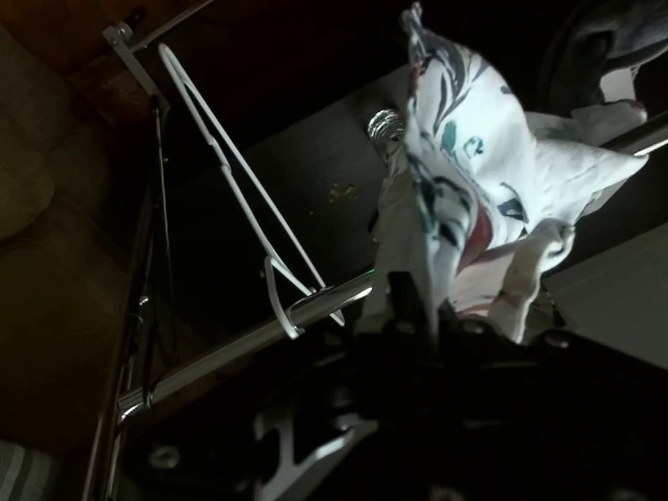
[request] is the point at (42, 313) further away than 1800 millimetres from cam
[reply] No.
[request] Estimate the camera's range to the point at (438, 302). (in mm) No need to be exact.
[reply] 147
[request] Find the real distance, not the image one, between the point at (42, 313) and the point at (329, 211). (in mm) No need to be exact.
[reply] 526
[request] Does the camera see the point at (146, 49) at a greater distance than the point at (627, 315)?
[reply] No.
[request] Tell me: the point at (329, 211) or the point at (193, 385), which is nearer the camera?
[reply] point at (193, 385)
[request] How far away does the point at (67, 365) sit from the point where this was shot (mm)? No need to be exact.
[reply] 940
